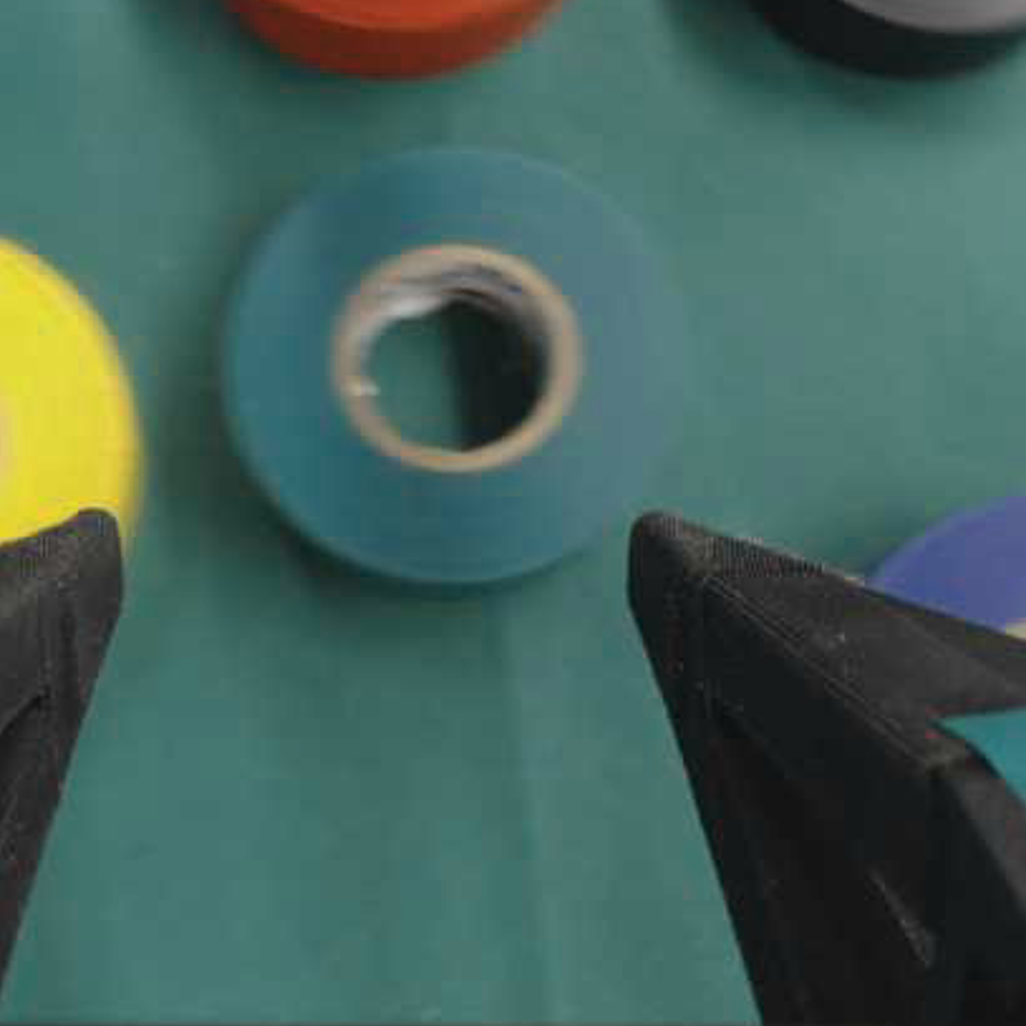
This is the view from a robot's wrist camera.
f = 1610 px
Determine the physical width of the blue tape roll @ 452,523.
70 millimeters wide.
